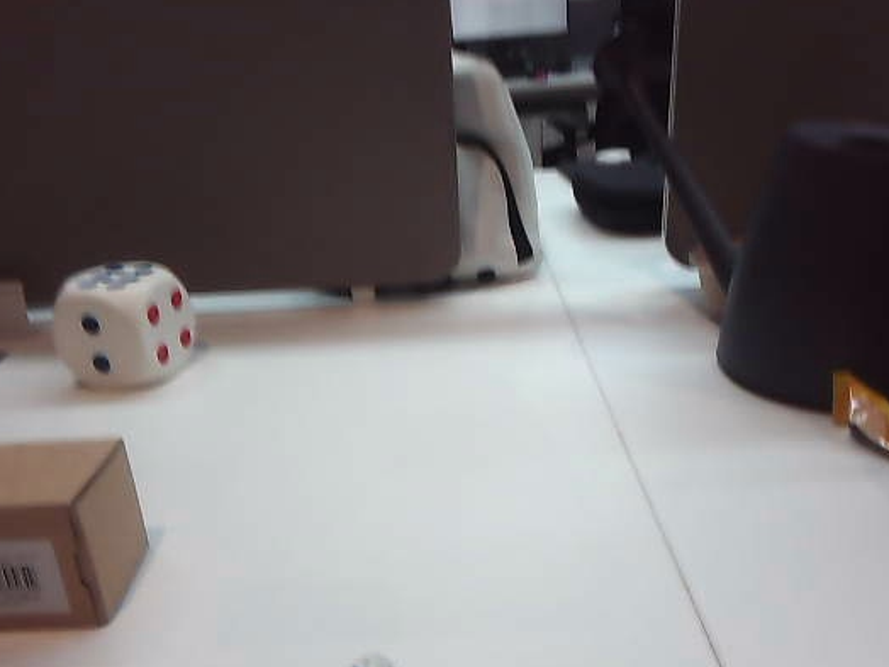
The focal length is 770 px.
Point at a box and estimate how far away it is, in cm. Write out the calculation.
Location: (14, 535)
Edge pixels: (13, 445), (21, 627)
Size in the image = √((21 − 13)² + (627 − 445)²) = 182 px
Physical size ≈ 8.9 cm
Depth = focal length × physical size ÷ size in the image = 770 × 8.9 ÷ 182 = 37.7 cm
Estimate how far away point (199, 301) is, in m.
0.83
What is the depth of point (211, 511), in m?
0.46
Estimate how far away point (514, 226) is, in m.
0.82
